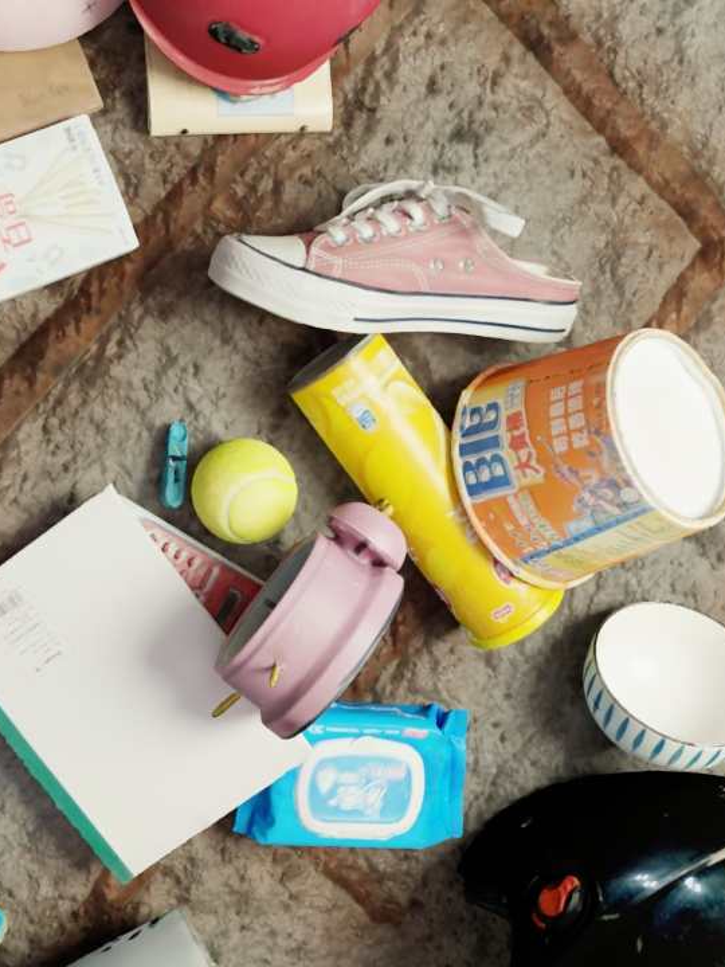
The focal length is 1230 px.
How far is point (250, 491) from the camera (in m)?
0.73
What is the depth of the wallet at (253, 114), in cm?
75.4
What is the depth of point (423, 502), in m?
0.75
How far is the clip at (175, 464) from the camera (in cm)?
77.5
